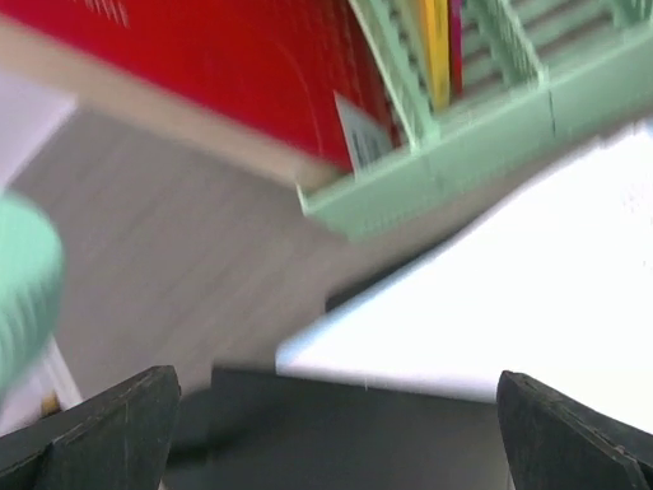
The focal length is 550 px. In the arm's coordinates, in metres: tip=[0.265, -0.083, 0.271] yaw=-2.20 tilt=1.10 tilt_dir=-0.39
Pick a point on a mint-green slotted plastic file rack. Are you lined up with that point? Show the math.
Mint-green slotted plastic file rack: at (649, 51)
Going straight down, the gripper lands at: (485, 391)
Gap right in the image ≈ 0.108 m
Gap up in the image ≈ 0.188 m
Image right, in the arm's axes = (cos(yaw), sin(yaw)) = (cos(-2.20), sin(-2.20)) = (-0.589, -0.808)
Image up, in the arm's axes = (-sin(yaw), cos(yaw)) = (0.808, -0.589)
Move = gap right * image right + gap up * image up = 0.108 * (-0.589, -0.808) + 0.188 * (0.808, -0.589) = (0.088, -0.198) m
Target = tip + move = (0.265, -0.083) + (0.088, -0.198) = (0.353, -0.281) m
Length of the move = sqrt(0.088^2 + (-0.198)^2) = 0.217 m
Lined up (within 0.02 m)? 0.217 >= 0.02, so no
